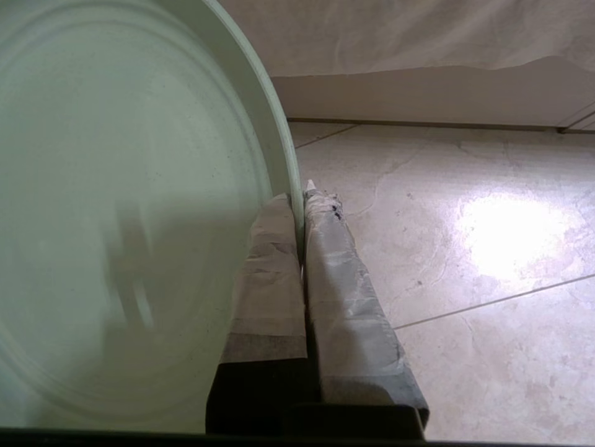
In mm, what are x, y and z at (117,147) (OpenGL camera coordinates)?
(-75, 32, -161)

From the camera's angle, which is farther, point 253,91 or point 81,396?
point 81,396

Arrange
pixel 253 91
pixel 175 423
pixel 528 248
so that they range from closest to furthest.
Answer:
pixel 253 91 < pixel 175 423 < pixel 528 248

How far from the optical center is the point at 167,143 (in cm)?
15.6

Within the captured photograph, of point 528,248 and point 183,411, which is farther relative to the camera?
point 528,248

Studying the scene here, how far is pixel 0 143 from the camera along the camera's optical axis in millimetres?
166

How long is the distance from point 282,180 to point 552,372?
624mm

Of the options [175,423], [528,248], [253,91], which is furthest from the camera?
[528,248]

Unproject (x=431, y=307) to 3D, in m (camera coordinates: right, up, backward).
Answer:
(0.204, -0.127, -0.625)

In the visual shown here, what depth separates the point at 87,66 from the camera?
6.10 inches

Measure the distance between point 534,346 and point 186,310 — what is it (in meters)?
0.594

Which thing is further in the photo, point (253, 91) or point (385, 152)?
point (385, 152)

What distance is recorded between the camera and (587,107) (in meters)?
0.467

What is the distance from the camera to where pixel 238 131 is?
0.479 feet

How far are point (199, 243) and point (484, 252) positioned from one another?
557mm

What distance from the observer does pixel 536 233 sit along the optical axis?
60.4 cm

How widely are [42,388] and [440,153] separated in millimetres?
600

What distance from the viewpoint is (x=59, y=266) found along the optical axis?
6.83 inches

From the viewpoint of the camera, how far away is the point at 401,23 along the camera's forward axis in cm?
29.2

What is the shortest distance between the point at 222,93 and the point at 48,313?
0.425 feet

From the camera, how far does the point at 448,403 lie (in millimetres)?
610

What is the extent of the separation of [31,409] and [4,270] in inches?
2.52

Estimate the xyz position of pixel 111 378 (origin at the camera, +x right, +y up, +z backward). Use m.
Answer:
(-0.085, -0.071, -0.174)
